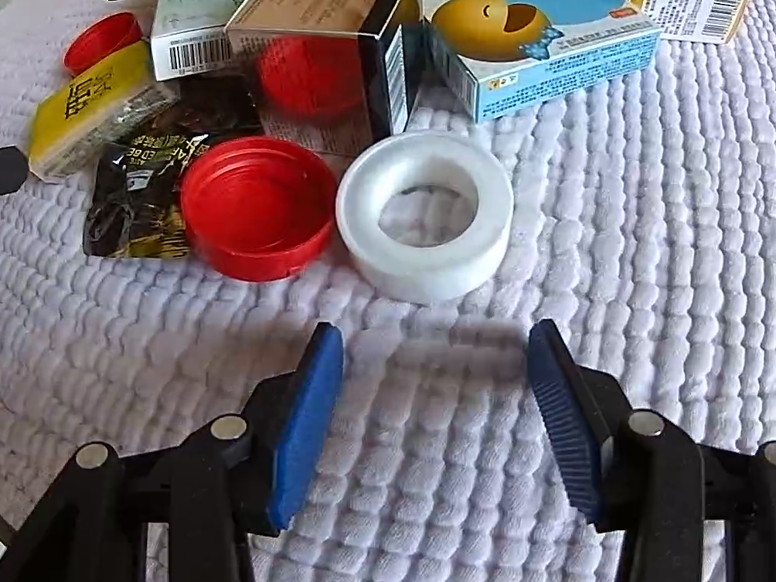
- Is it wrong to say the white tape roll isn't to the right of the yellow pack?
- Yes
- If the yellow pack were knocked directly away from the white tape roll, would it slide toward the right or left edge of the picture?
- Left
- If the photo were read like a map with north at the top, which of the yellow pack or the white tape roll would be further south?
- The white tape roll
